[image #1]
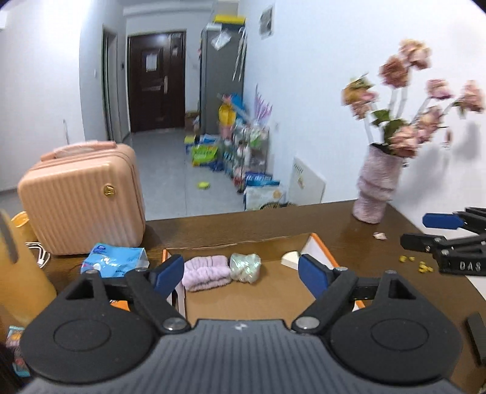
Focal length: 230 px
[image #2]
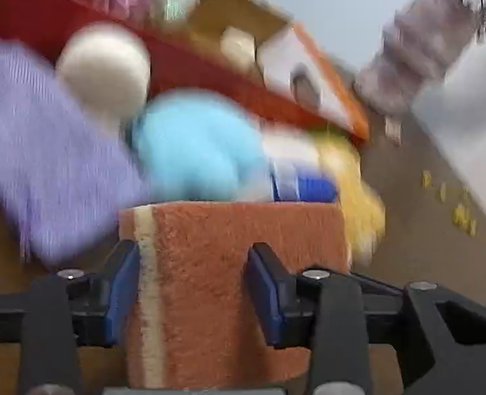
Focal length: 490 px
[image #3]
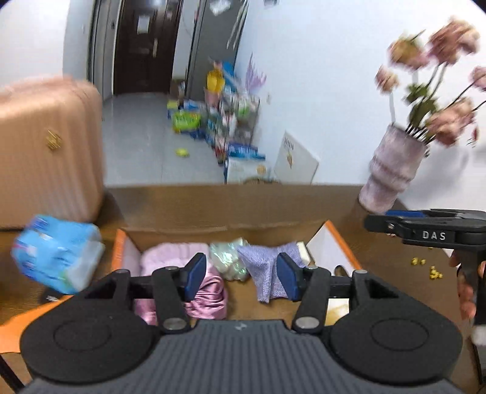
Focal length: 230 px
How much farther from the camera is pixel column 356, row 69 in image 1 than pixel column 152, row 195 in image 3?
40.4 centimetres

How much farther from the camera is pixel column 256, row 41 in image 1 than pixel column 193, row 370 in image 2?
188.4 centimetres

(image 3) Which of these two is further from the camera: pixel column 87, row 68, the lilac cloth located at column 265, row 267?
Pixel column 87, row 68

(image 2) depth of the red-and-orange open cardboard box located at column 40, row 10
27.5 centimetres

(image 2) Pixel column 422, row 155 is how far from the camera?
79.8 centimetres

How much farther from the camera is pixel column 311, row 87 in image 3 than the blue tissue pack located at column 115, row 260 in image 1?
77.0 centimetres

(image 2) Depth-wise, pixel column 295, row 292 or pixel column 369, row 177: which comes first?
Pixel column 295, row 292

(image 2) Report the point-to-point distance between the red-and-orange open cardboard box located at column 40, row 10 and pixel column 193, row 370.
24.2 centimetres

